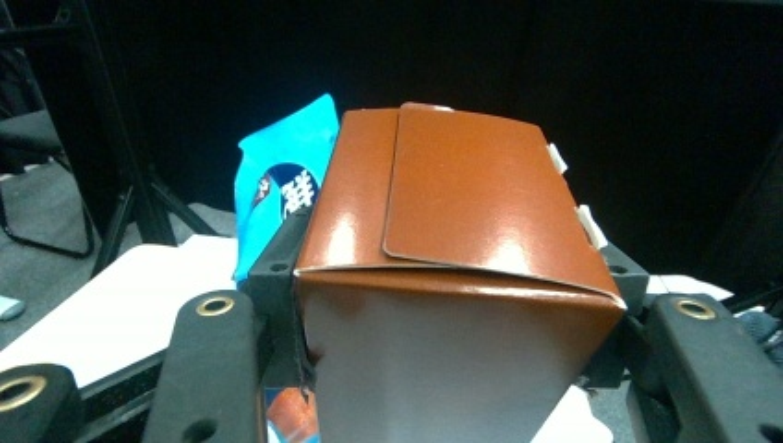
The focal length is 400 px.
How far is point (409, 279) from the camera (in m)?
0.07
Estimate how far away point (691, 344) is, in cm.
6.2
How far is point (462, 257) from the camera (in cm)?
6.9
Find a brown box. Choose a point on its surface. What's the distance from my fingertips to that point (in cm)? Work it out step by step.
Where the fingertips would meet: at (409, 204), depth ≈ 10.8 cm
Brown box: at (464, 307), depth ≈ 6.8 cm
Ahead = object depth − fingertip depth = 6.8 − 10.8 = -4.0 cm
Right of the fingertips ≈ 0.8 cm
Down from the fingertips ≈ 1.9 cm
Total distance = √(ahead² + right² + down²) = √((-4.0)² + 0.8² + 1.9²) = 4.5 cm
